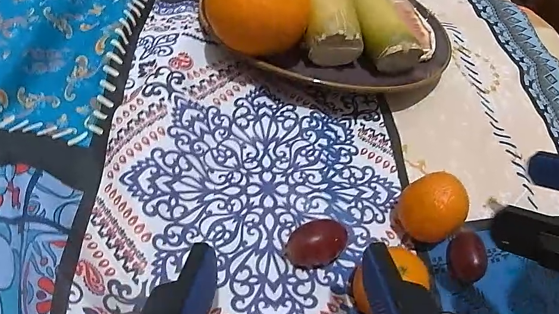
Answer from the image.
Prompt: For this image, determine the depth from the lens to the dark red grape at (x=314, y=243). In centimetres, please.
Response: Approximately 15.6 centimetres

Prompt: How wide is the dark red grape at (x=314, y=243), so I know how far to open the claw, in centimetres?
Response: Approximately 2.1 centimetres

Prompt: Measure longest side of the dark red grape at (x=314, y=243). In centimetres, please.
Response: Approximately 2.9 centimetres

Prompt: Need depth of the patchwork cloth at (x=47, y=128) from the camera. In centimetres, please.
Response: Approximately 17.5 centimetres

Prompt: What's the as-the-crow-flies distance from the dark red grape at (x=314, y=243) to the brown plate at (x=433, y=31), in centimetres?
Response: Approximately 20.6 centimetres

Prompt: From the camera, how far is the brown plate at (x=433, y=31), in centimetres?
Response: Approximately 26.6 centimetres

